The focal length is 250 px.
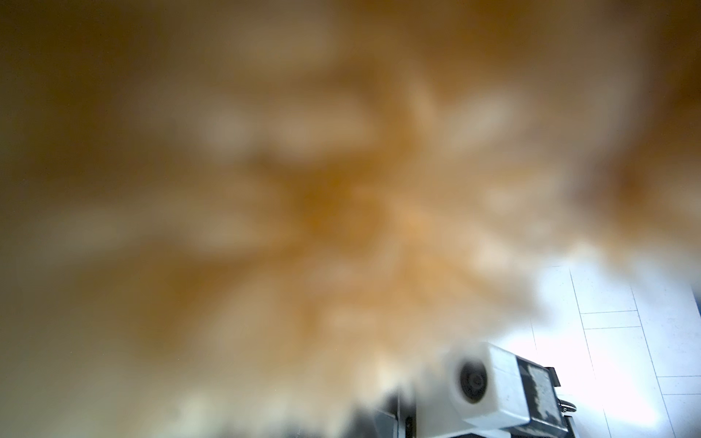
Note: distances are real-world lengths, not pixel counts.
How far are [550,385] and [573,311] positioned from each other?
766 mm

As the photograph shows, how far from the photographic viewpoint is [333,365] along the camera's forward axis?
21.9cm

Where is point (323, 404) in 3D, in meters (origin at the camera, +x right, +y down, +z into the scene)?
(-0.004, 0.046, 0.070)

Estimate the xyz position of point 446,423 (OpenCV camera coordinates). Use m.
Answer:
(0.066, 0.108, 0.148)

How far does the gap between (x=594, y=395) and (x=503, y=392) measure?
0.847 metres

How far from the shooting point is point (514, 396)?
0.121 metres

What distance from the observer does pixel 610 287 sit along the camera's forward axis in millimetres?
662

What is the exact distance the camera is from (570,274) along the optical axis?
2.246 ft

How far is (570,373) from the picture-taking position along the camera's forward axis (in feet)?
2.141

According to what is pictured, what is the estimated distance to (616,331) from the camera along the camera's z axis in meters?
0.646

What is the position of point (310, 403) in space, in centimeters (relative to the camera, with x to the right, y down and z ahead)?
(-2.3, 13.5, 20.8)

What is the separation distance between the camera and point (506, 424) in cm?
12.1

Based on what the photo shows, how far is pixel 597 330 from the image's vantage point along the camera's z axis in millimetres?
655

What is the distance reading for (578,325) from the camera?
2.179 ft
